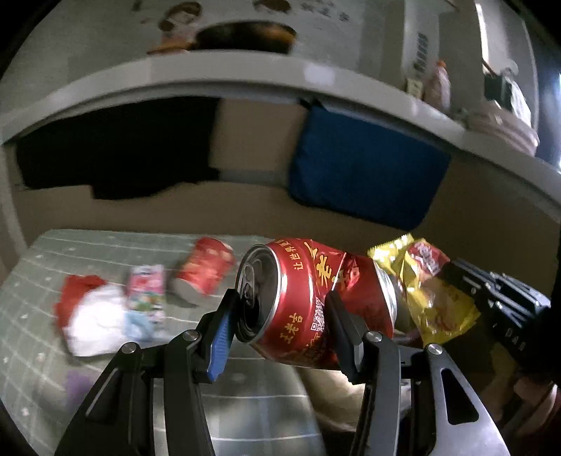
Could you estimate how far the spot at pixel x=157, y=309 is from the camera? Roughly 224 mm.
Where along the depth axis is the spot at pixel x=258, y=168, counting from the camera? Roughly 371 mm.
Which one is more distant from the lens: the spot at pixel x=213, y=194 or the spot at pixel x=233, y=122? The spot at pixel x=213, y=194.
Guess how far the spot at pixel x=342, y=163 is from the lens. Roughly 371 mm.
I need to know if the spot at pixel x=147, y=360 is closer than 30 mm to the camera. No.
How much distance separates the camera from the spot at pixel x=427, y=80? Roughly 476 mm.
How far apart, point to point, are the spot at pixel x=258, y=168 and the spot at pixel x=427, y=80? Roughly 712 mm.
